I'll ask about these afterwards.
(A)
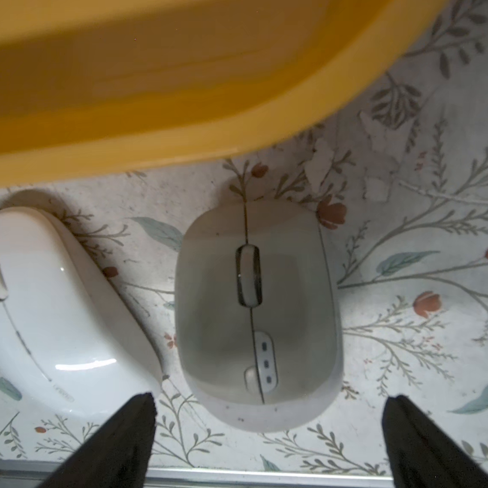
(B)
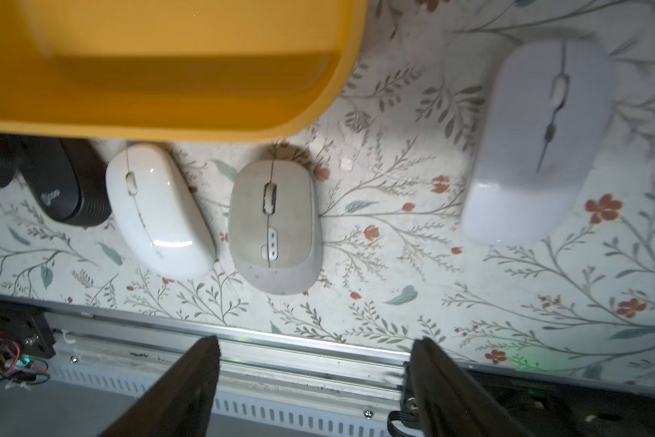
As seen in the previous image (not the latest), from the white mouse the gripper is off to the right.
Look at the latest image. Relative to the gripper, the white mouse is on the right.
